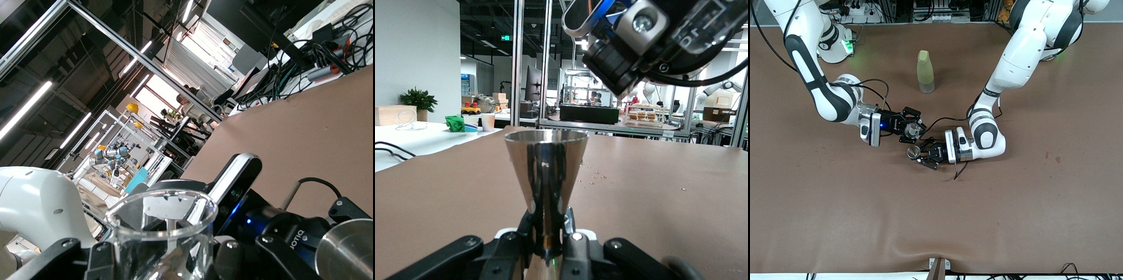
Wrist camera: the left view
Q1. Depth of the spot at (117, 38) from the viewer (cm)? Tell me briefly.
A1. Along the camera's viewing axis, the spot at (117, 38) is 129.4 centimetres out.

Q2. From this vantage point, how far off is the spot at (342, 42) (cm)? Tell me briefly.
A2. The depth of the spot at (342, 42) is 65.6 centimetres.

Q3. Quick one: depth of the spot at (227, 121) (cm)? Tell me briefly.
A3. From where the picture was taken, the spot at (227, 121) is about 127.8 centimetres away.

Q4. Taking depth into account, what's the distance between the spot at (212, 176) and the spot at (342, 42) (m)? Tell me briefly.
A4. The spot at (212, 176) and the spot at (342, 42) are 0.610 metres apart.

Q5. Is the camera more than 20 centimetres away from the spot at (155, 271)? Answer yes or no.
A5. no

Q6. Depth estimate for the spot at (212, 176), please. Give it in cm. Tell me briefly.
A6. From the lens, the spot at (212, 176) is about 90.1 centimetres away.

